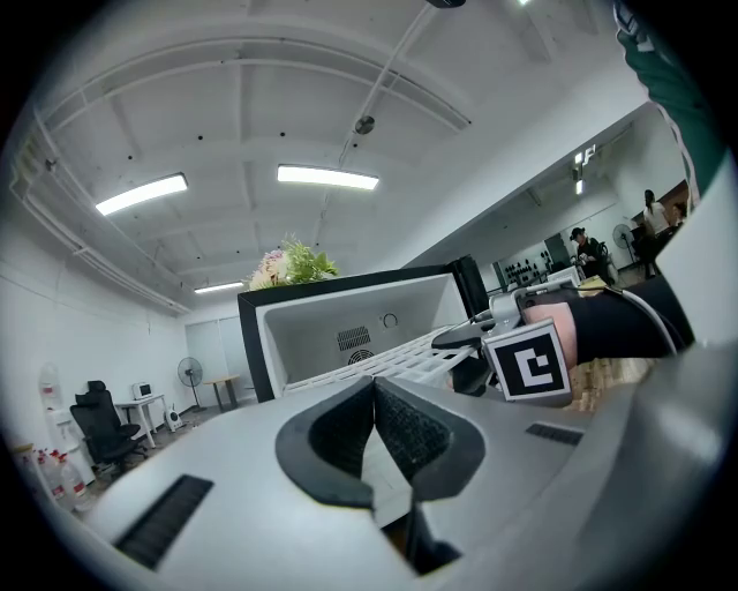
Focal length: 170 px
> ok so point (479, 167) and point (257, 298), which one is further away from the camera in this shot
Looks like point (479, 167).
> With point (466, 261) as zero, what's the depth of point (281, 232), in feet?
About 11.1ft further away.
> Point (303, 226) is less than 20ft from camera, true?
Yes.
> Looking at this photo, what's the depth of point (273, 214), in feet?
I'd estimate 10.1ft.
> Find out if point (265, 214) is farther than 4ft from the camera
Yes.
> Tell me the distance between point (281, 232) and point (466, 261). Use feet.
That's roughly 14.0ft.
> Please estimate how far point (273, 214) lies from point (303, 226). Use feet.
About 2.6ft apart.
